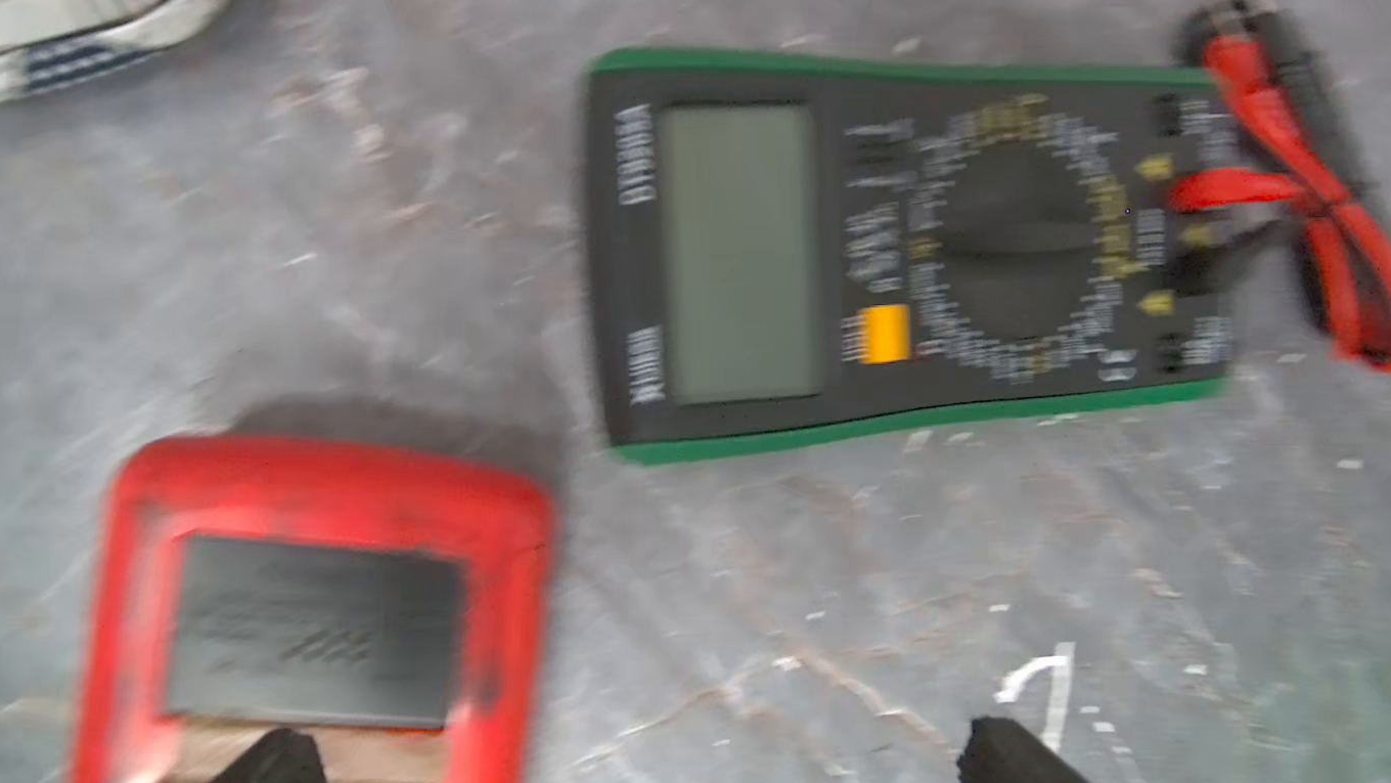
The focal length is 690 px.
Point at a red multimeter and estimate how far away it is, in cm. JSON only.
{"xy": [320, 581], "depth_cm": 13.5}
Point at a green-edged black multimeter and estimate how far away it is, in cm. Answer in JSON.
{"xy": [886, 245], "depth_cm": 16.0}
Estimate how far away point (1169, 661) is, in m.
0.209
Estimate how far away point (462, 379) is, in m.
0.173
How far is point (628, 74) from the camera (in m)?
0.151
